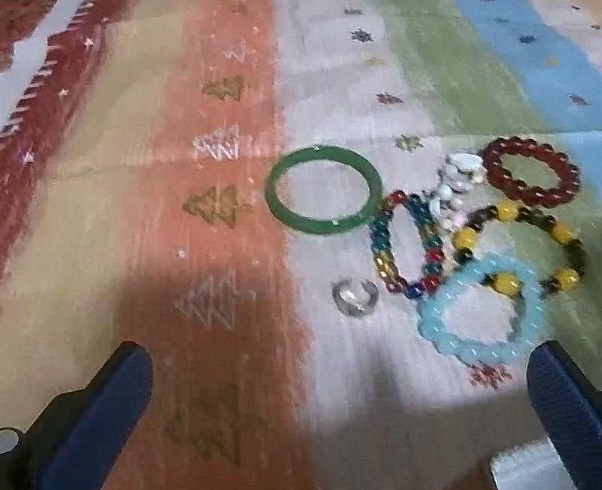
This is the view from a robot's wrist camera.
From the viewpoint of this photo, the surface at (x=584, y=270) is 9.7 in away.
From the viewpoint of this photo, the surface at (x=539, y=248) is 10.4 in away.
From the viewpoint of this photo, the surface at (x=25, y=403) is 7.8 in away.
